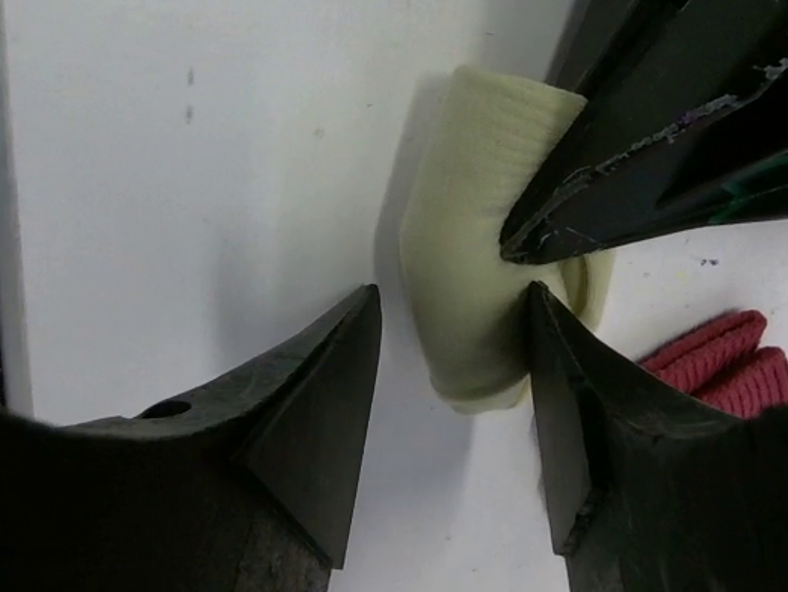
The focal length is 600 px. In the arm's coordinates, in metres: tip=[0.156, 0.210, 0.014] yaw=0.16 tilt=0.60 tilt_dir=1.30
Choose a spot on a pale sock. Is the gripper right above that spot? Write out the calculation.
Pale sock: pixel (483, 243)
Going straight down, the gripper lands at: (451, 300)
Gap right in the picture: about 0.005 m
Gap up in the picture: about 0.018 m
Picture right, in the arm's axes = (cos(yaw), sin(yaw)) = (cos(0.16), sin(0.16)) = (0.987, 0.159)
Picture up, in the arm's axes = (-sin(yaw), cos(yaw)) = (-0.159, 0.987)
Move = gap right * picture right + gap up * picture up = 0.005 * (0.987, 0.159) + 0.018 * (-0.159, 0.987) = (0.002, 0.019) m
Goal = tip + move = (0.156, 0.210) + (0.002, 0.019) = (0.158, 0.229) m
Length of the move = sqrt(0.002^2 + 0.019^2) = 0.019 m
Lined up (within 0.02 m)? 0.019 < 0.02, so yes
